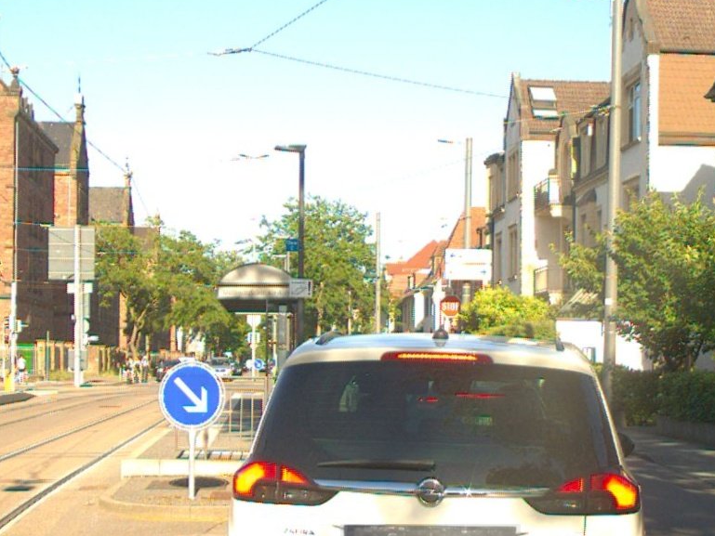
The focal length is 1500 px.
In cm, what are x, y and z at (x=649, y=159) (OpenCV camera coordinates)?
(970, -343, 5007)

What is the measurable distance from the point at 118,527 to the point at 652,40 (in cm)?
3985

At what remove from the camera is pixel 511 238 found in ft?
231

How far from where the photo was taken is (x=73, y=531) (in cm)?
1320

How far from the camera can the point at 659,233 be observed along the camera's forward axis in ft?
112

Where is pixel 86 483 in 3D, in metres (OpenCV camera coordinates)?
(-3.31, 2.52, 18.26)

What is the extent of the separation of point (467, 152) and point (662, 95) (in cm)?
1144

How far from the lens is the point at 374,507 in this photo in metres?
5.79

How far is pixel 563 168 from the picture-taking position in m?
66.5

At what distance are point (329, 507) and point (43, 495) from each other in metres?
11.7

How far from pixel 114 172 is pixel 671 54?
22.9 m

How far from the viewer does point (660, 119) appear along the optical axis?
165 feet

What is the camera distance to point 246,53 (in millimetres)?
21444

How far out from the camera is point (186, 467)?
17578 millimetres

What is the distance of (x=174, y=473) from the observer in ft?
57.6

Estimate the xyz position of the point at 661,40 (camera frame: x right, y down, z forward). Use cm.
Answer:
(1016, -724, 5057)
